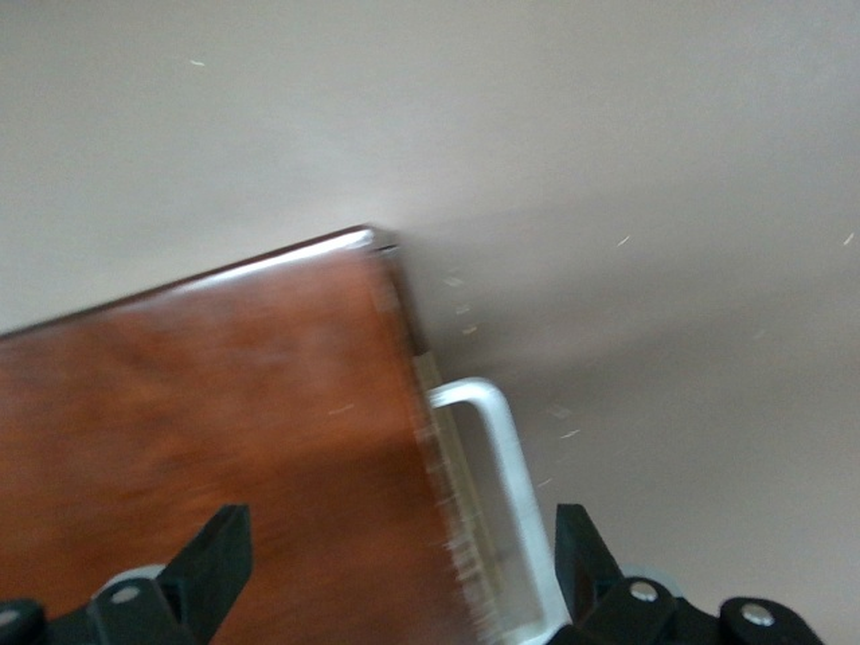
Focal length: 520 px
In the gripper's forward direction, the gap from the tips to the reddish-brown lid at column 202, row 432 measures 55 mm.
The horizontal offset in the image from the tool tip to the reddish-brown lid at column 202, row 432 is 87 mm left.
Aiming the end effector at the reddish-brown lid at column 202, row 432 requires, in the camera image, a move up.
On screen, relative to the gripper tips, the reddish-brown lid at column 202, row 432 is higher.
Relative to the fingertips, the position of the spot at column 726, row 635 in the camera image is lower.
